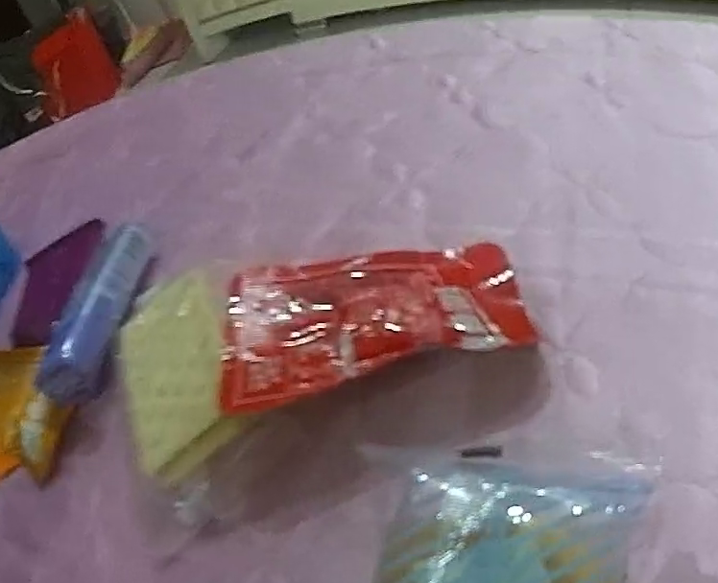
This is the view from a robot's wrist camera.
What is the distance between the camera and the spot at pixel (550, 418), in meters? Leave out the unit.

0.144

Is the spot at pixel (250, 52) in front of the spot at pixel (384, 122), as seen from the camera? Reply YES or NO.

NO

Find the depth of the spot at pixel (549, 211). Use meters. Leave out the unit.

0.195

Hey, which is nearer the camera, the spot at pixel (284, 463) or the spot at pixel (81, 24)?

spot at pixel (284, 463)

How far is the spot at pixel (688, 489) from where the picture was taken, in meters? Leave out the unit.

0.119

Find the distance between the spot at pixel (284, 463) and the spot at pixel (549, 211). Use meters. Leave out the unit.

0.120

